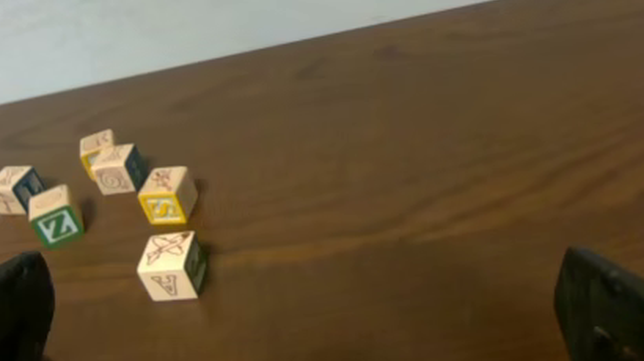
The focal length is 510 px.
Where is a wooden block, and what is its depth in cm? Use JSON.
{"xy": [167, 195], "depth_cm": 36.6}
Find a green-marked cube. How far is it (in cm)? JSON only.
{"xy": [55, 217], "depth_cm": 37.0}
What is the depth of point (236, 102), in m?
0.513
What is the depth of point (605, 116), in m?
0.379
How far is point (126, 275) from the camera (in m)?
0.341
